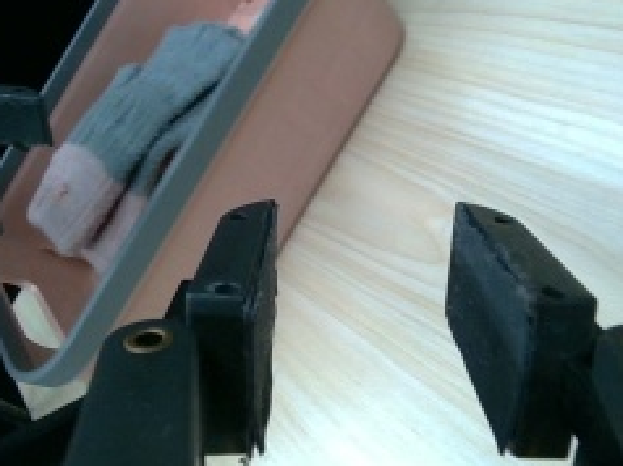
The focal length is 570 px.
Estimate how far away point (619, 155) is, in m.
0.217
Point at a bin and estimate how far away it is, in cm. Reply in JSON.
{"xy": [331, 35], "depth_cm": 27.0}
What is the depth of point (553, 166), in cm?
23.2
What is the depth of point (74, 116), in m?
0.391
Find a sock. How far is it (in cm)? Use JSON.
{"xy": [150, 106], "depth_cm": 30.7}
